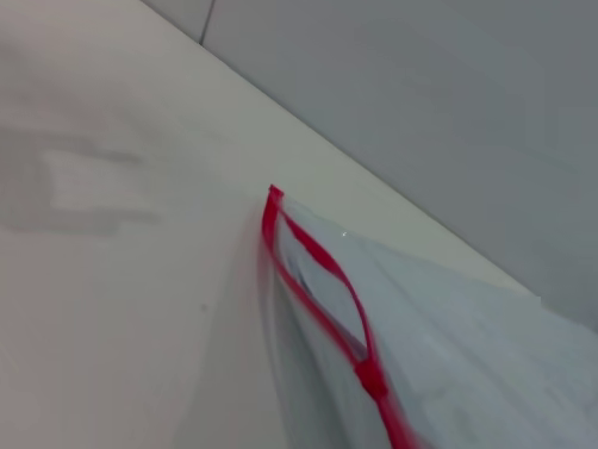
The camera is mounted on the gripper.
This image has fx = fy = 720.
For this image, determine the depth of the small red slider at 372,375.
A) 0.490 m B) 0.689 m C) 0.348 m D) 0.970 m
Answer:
C
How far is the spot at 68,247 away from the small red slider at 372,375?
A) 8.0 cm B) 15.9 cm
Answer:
B
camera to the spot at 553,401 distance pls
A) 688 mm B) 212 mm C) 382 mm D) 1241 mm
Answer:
C
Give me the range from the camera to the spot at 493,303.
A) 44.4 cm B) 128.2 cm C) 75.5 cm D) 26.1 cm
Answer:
A
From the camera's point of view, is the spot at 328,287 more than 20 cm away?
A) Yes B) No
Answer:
A
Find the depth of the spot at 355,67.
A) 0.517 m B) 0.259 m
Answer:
A
